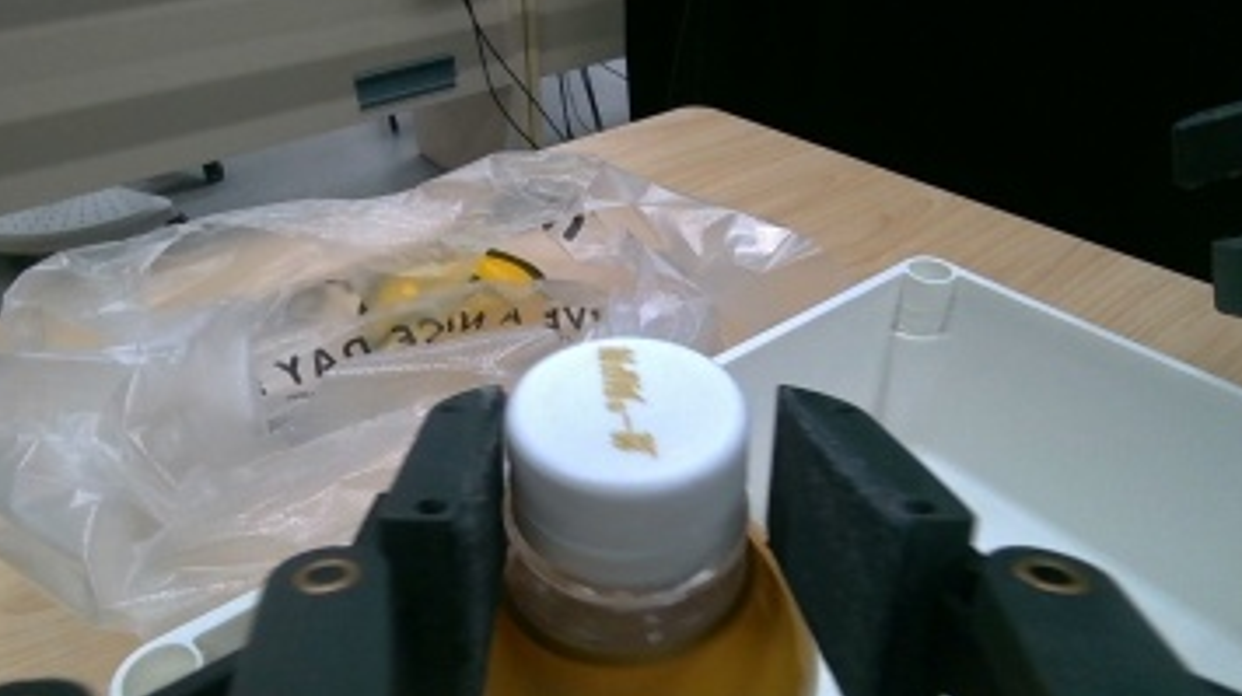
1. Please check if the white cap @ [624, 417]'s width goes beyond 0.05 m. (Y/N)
N
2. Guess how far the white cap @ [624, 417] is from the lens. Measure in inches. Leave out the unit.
3.0
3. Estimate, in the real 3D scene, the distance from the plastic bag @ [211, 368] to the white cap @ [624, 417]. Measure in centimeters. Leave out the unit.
24.7
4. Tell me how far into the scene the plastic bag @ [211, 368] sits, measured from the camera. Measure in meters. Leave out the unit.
0.281
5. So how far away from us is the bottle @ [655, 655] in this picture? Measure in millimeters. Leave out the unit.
82
